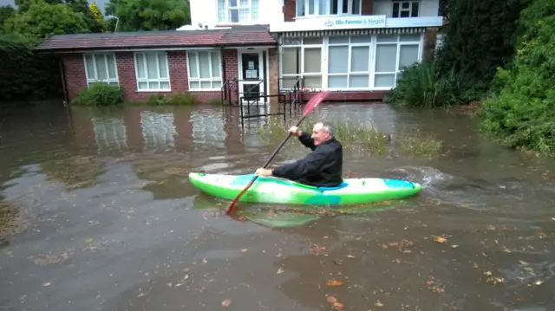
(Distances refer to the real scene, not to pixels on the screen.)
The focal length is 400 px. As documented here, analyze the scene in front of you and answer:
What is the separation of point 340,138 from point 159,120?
266 inches

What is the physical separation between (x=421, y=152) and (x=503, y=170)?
1.56 m

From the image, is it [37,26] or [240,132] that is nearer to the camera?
[240,132]

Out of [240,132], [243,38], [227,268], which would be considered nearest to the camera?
[227,268]

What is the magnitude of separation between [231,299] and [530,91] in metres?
8.80

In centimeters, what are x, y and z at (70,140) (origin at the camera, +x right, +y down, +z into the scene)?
(-529, -38, 1026)

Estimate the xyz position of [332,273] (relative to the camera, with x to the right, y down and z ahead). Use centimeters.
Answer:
(53, 113, 383)

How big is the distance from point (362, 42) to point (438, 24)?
312 cm

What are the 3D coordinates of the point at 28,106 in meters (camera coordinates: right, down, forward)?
(-11.23, -2.23, 18.08)

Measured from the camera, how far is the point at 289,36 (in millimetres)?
17688

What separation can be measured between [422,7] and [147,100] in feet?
44.0

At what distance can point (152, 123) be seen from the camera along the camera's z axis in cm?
1269

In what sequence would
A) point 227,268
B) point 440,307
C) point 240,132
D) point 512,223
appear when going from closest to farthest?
1. point 440,307
2. point 227,268
3. point 512,223
4. point 240,132

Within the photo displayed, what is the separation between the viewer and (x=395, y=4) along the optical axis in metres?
19.3

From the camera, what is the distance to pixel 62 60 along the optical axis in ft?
61.2

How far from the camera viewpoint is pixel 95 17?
40.7 m

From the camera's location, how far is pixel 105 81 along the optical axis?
733 inches

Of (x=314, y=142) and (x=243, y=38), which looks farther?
(x=243, y=38)

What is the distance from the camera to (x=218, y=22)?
20141 mm

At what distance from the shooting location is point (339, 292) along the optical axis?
3525 mm

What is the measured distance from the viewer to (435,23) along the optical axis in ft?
54.0

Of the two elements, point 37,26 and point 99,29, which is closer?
point 37,26

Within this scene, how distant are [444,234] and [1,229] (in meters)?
5.34
